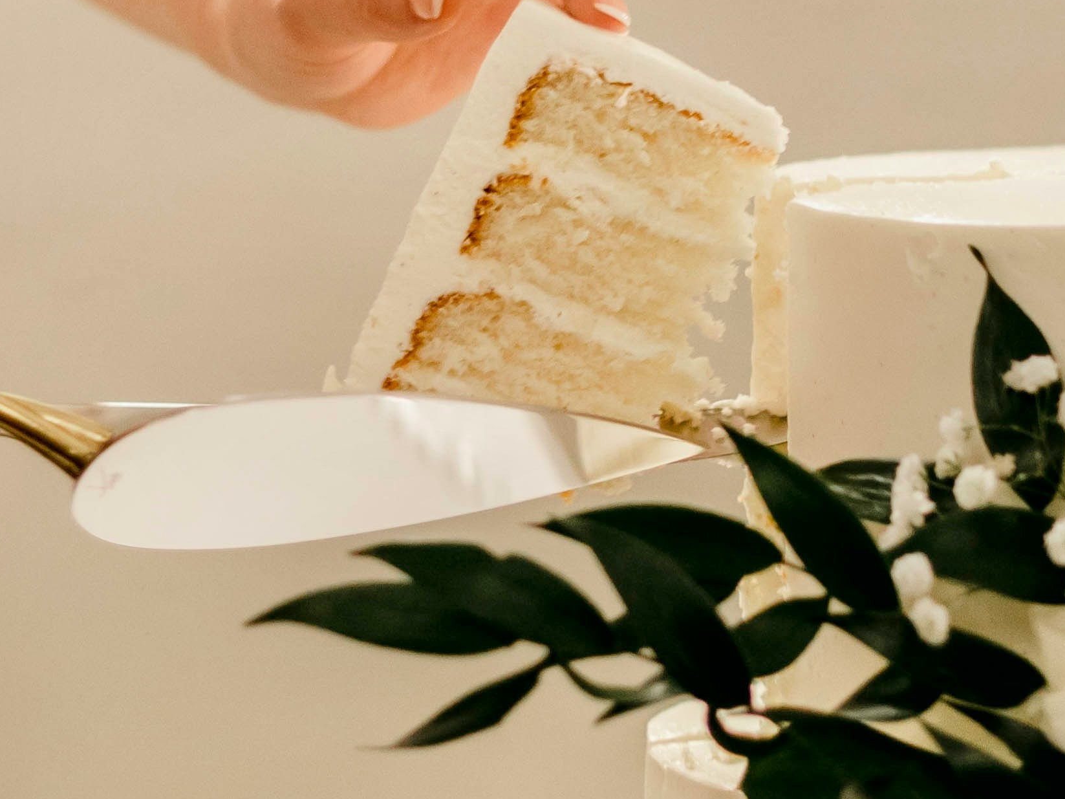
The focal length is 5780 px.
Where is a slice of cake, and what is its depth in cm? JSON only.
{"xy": [575, 235], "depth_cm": 127.7}
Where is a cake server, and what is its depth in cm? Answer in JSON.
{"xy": [268, 455], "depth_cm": 121.5}
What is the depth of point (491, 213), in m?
1.276
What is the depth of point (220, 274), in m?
1.726
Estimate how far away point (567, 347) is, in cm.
128.6
